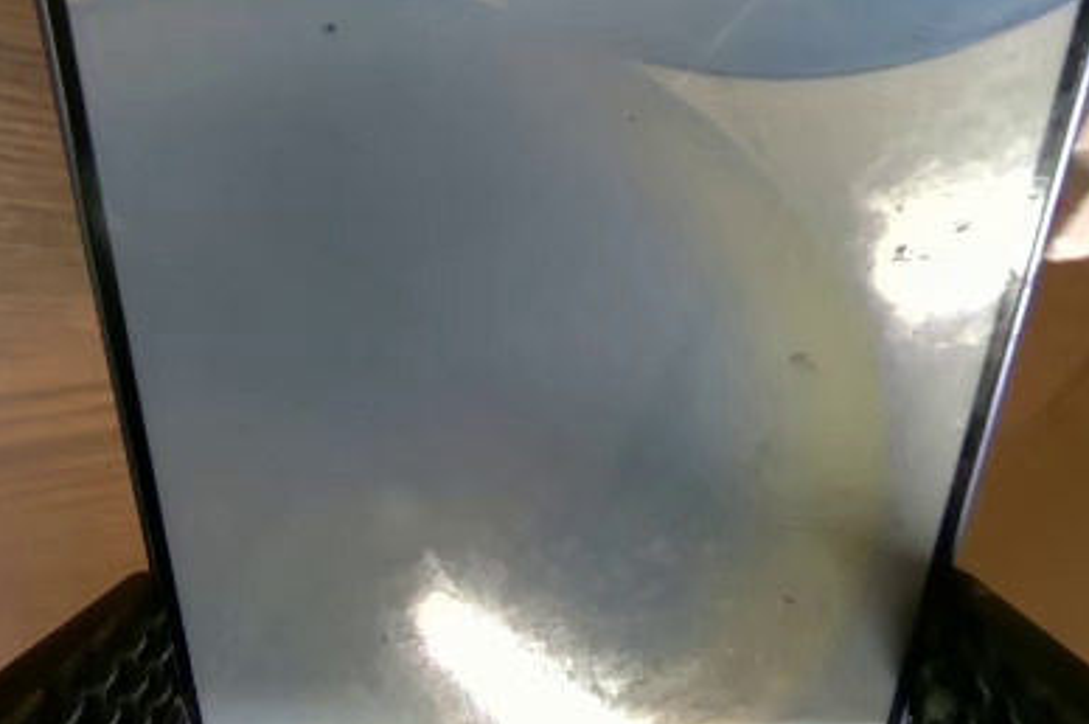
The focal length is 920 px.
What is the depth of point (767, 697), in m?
0.095
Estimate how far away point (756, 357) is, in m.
0.080
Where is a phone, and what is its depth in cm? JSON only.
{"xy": [573, 85], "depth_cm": 7.1}
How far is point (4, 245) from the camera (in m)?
0.231
